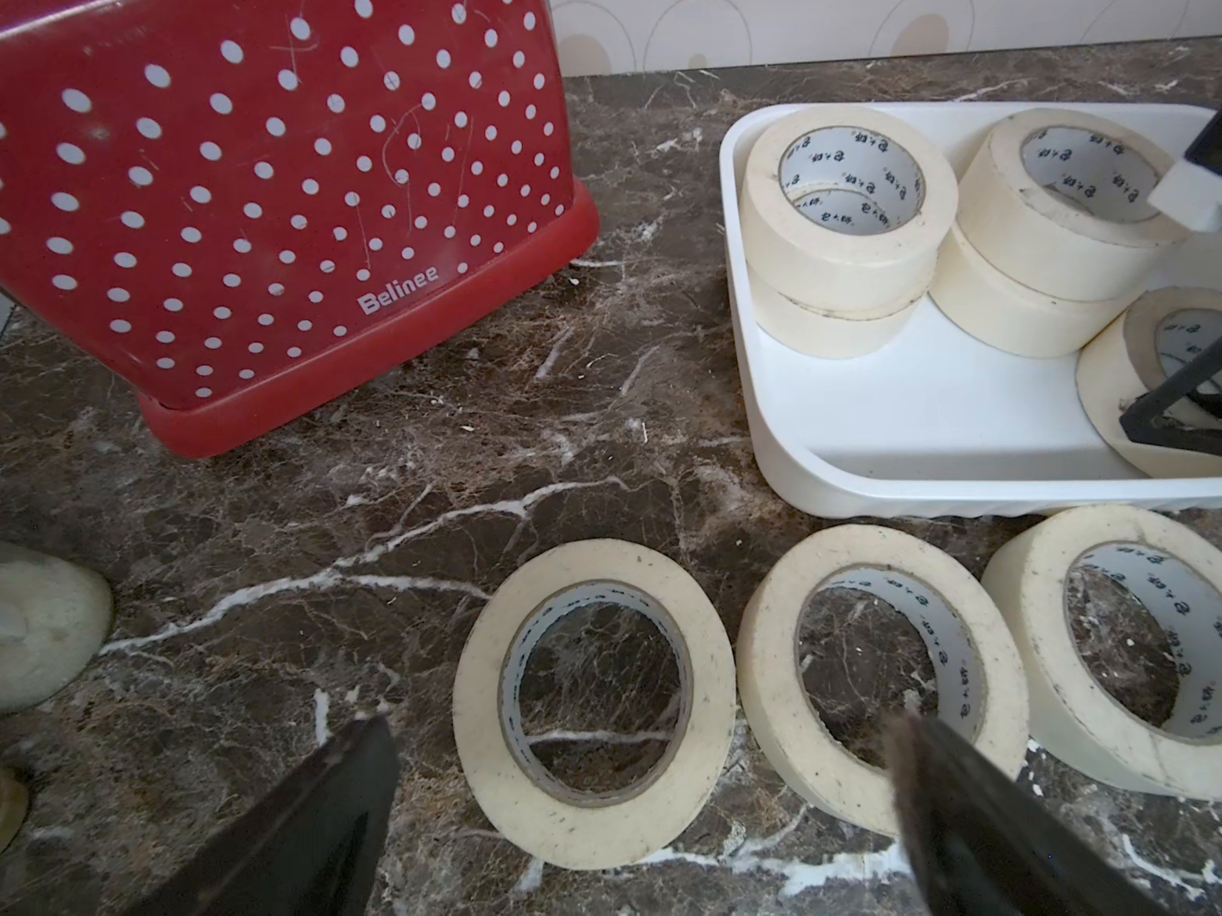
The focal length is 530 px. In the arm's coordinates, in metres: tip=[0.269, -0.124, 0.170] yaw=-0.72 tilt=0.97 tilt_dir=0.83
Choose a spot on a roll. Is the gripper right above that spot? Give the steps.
Roll: pixel (579, 829)
Spot straight below the gripper: (634, 748)
Offset right in the picture ≈ -0.022 m
Offset up in the picture ≈ -0.026 m
Picture right, in the arm's axes = (cos(yaw), sin(yaw)) = (cos(-0.72), sin(-0.72)) = (0.752, -0.659)
Picture up, in the arm's axes = (-sin(yaw), cos(yaw)) = (0.659, 0.752)
Move = offset right × picture right + offset up × picture up = -0.022 × (0.752, -0.659) + (-0.026) × (0.659, 0.752) = (-0.034, -0.005) m
Goal = tip + move = (0.269, -0.124) + (-0.034, -0.005) = (0.235, -0.129) m
Distance to move = √((-0.034)² + (-0.005)²) = 0.034 m
Lined up (within 0.02 m)? 0.034 ≥ 0.02, so no
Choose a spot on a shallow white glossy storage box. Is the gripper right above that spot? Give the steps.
Shallow white glossy storage box: pixel (939, 425)
Spot straight below the gripper: (634, 748)
Offset right in the picture ≈ 0.180 m
Offset up in the picture ≈ 0.158 m
Picture right, in the arm's axes = (cos(yaw), sin(yaw)) = (cos(-0.72), sin(-0.72)) = (0.752, -0.659)
Picture up, in the arm's axes = (-sin(yaw), cos(yaw)) = (0.659, 0.752)
Move = offset right × picture right + offset up × picture up = 0.180 × (0.752, -0.659) + 0.158 × (0.659, 0.752) = (0.239, 0.000) m
Goal = tip + move = (0.269, -0.124) + (0.239, 0.000) = (0.508, -0.124) m
Distance to move = √(0.239² + 0.000²) = 0.239 m
Lined up (within 0.02 m)? 0.239 ≥ 0.02, so no
